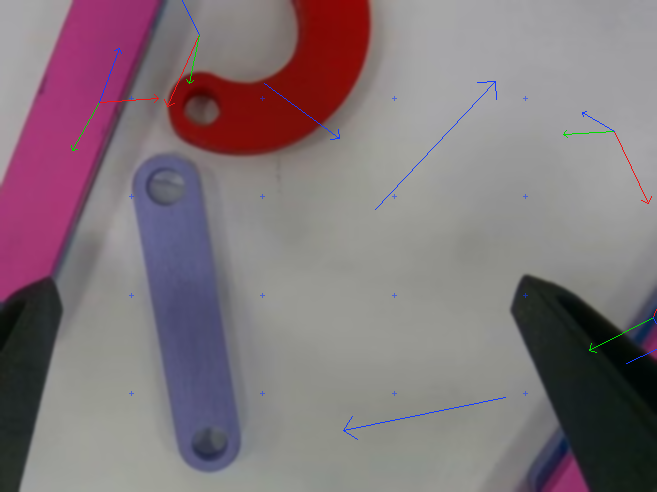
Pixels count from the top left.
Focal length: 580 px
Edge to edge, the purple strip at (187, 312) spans 19 mm.
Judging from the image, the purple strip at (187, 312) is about 88 mm long.
